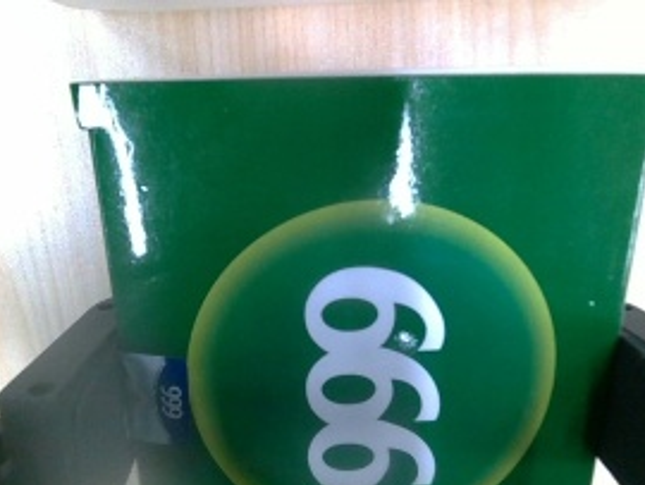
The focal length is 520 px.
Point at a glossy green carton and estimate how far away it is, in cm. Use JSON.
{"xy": [369, 228], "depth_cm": 7.1}
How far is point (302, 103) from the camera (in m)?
0.067
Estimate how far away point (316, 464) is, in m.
0.081
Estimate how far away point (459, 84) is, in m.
0.066
